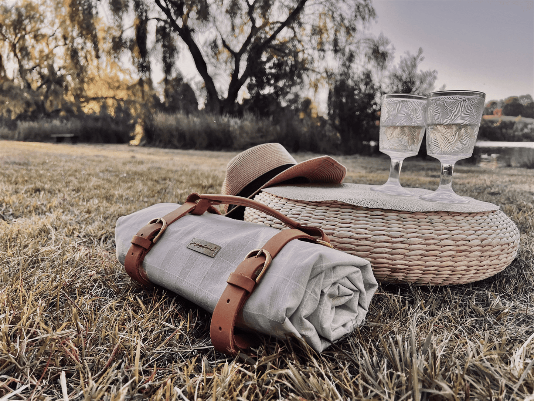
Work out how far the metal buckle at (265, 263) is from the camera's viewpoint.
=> 40.7 centimetres
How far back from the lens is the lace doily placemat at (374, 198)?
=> 57.8 centimetres
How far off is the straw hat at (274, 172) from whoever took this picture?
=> 82.3 centimetres
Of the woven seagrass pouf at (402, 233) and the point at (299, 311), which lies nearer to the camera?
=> the point at (299, 311)
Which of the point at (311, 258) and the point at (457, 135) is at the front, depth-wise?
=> the point at (311, 258)
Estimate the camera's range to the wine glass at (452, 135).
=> 56.9 centimetres
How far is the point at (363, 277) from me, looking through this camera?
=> 44.6 centimetres
